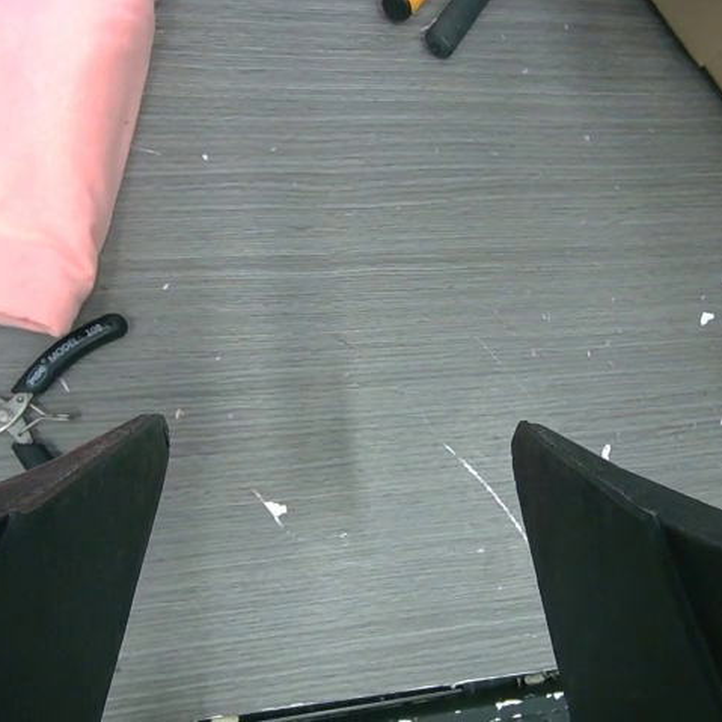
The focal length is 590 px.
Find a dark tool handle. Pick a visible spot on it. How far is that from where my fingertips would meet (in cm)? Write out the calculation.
Where the fingertips would meet: at (337, 429), depth ≈ 14.9 cm
Dark tool handle: at (110, 326), depth ≈ 28.5 cm
Ahead = object depth − fingertip depth = 28.5 − 14.9 = 13.6 cm
Right of the fingertips ≈ -11.2 cm
Down from the fingertips ≈ -3.5 cm
Straight-line distance = √(ahead² + right² + down²) = √(13.6² + (-11.2)² + (-3.5)²) = 18.0 cm
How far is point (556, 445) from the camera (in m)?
0.123
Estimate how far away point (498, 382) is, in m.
0.328
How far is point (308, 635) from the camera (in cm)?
29.9
